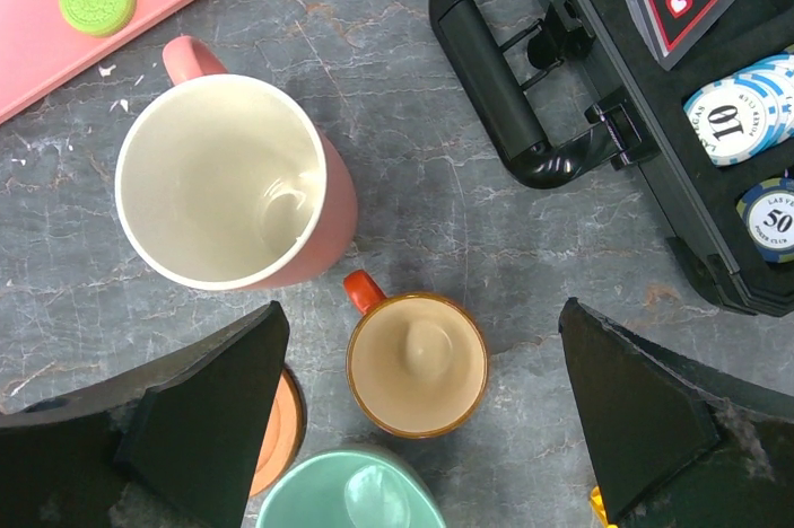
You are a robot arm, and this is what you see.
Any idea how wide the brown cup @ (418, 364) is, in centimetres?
6.3 cm
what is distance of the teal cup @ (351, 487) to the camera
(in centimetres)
26.7 cm
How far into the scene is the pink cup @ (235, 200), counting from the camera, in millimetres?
250 mm
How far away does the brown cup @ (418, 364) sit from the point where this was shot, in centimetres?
26.8 cm
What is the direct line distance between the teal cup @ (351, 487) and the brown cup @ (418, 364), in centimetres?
7.7 cm
